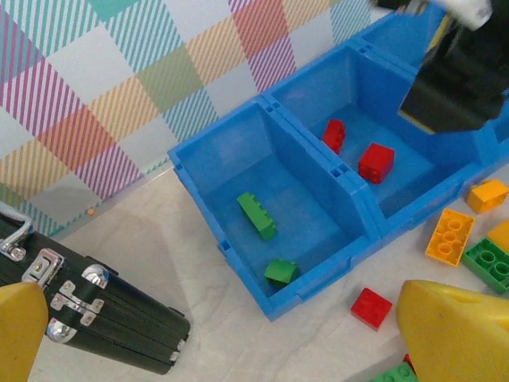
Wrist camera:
Query: If a tool must reach the red lego located at column 370, row 308 from the side facing the green brick located at column 484, row 258, is that right or left, from the camera's view?
Result: Right.
Query: If a robot asked for the leftmost of the red lego located at column 370, row 308 and the green brick located at column 484, row 258 picked the red lego located at column 370, row 308, did it make a mistake?
Result: No.
